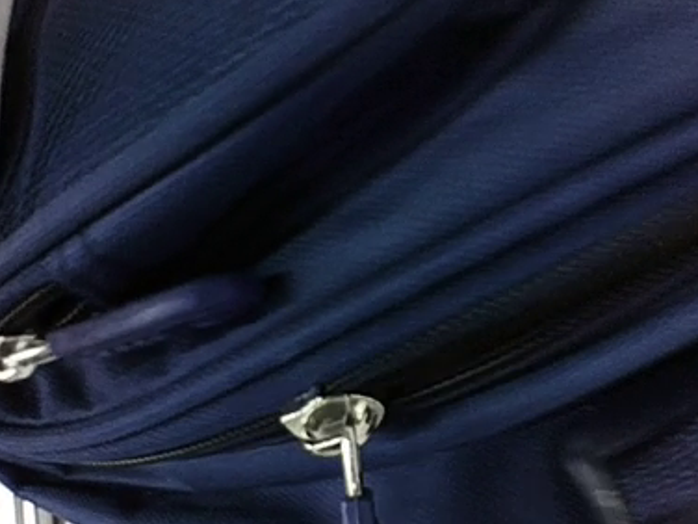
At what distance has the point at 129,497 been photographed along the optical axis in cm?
11.0

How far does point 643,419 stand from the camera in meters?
0.080

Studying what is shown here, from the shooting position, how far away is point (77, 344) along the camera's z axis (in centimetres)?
8.5

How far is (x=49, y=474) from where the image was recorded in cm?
11.3

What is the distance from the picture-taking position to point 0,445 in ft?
0.357

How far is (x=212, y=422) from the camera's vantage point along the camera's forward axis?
94mm

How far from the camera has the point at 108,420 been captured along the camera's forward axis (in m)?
0.097
